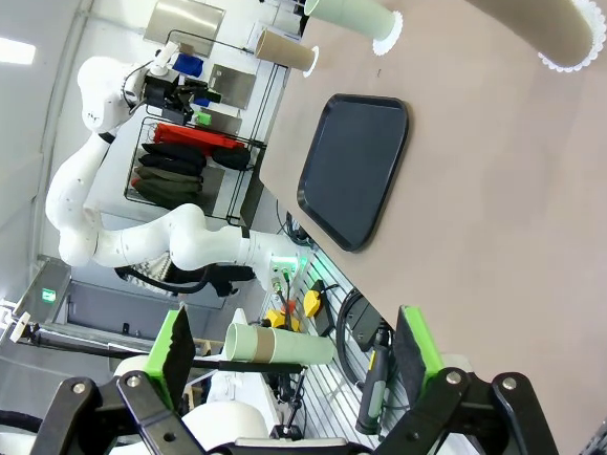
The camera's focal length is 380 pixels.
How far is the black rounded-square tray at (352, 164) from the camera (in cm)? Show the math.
Real size: about 26.6 cm
Edges: (328, 233), (375, 96)
Size in pixels = sqrt((375 - 328)^2 + (233 - 96)^2) = 145 px
Distance = focal length * real size / size in pixels = 380 * 26.6 / 145 = 69.7 cm
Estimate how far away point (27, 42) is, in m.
2.612
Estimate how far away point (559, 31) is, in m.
0.249
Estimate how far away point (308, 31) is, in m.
1.104
